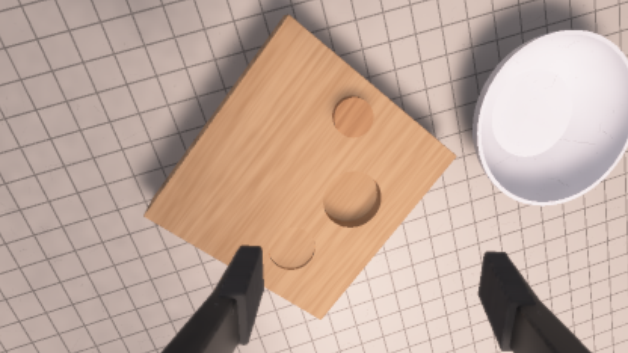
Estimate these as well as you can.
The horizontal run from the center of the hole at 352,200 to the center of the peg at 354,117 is 5.9 cm.
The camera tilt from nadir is 18 degrees.
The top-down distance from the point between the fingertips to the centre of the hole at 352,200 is 4.0 cm.
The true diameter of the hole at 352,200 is 4.2 cm.
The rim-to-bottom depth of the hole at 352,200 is 1.2 cm.
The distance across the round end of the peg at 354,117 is 2.6 cm.
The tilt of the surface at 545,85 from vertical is 90 degrees.
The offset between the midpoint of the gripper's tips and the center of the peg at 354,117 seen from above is 3.8 cm.
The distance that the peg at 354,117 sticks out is 0.7 cm.
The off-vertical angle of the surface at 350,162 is 90 degrees.
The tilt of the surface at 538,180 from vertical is 42 degrees.
